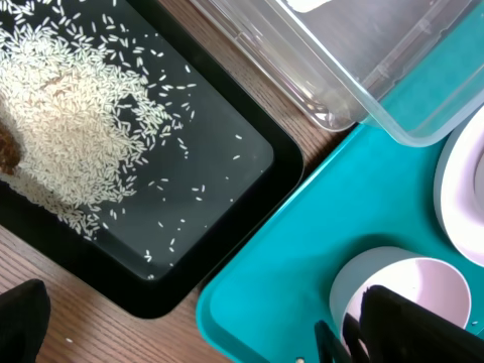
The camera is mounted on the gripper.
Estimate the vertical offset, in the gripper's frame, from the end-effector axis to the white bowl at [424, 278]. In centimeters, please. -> down by 14.7 centimeters
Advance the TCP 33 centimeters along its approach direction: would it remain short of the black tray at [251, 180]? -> no
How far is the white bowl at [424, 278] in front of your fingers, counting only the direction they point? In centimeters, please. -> 16.8 centimeters
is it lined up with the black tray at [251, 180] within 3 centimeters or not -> no
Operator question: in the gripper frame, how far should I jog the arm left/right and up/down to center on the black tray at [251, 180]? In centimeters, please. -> right by 3.9 centimeters, then down by 5.2 centimeters
